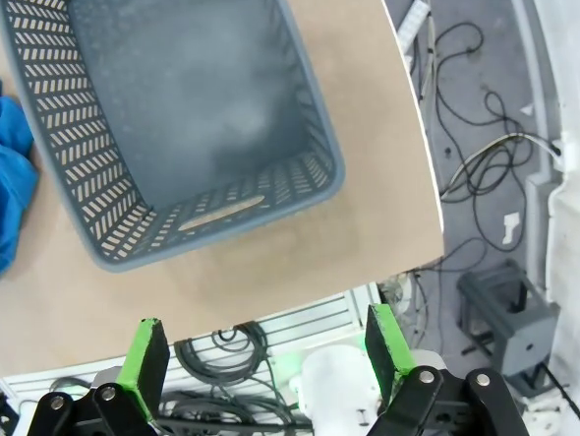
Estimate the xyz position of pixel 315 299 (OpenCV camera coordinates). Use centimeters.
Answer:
(3.2, 10.2, 43.9)

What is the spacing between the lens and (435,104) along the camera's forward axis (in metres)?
1.198

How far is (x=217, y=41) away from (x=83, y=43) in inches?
6.14

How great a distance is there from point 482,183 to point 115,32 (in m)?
1.406

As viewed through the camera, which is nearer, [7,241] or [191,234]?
[191,234]

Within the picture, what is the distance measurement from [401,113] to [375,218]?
4.80 inches

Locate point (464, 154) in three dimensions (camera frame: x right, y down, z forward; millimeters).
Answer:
(684, -254, 1272)

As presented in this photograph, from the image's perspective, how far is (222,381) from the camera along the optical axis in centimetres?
64.7

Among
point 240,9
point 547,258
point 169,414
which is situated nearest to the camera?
point 240,9

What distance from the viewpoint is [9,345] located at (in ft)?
1.514

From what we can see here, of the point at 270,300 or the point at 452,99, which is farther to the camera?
the point at 452,99

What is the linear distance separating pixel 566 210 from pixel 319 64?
141.3 centimetres

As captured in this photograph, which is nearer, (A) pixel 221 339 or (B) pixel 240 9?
(B) pixel 240 9

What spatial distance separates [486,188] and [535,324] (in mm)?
592

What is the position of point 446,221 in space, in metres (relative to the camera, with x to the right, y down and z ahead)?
(0.650, 0.013, 1.383)

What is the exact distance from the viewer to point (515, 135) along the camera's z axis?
125.0 centimetres

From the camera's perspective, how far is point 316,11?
322 mm

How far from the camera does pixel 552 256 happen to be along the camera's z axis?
1.341m

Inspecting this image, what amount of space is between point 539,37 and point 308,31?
133.6 centimetres

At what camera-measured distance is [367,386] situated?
555 millimetres

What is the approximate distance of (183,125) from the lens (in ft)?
1.165

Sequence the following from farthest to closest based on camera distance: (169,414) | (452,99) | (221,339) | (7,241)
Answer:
(452,99) > (169,414) > (221,339) > (7,241)

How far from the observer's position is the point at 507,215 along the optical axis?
1382 mm
